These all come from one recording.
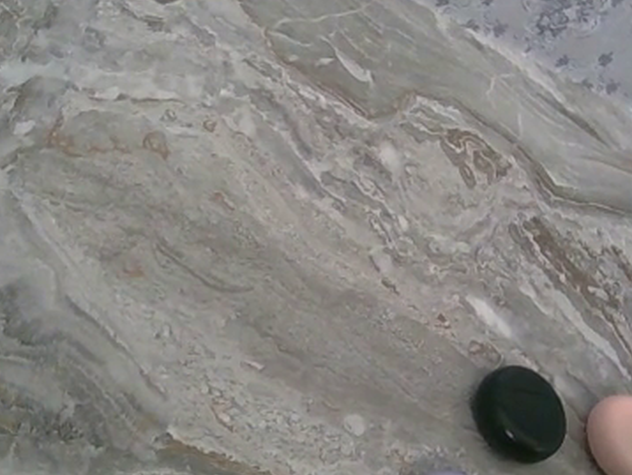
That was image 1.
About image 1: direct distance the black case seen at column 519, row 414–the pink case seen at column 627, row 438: 7.0 cm
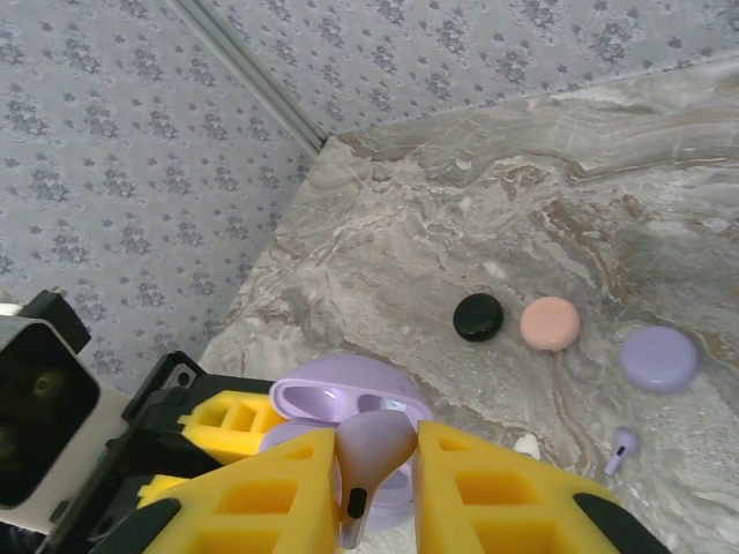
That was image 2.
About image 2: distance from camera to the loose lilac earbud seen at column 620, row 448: 31.2 cm
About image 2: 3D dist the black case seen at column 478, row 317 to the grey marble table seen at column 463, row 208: 16.6 cm
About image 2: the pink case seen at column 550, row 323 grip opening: 4.8 cm
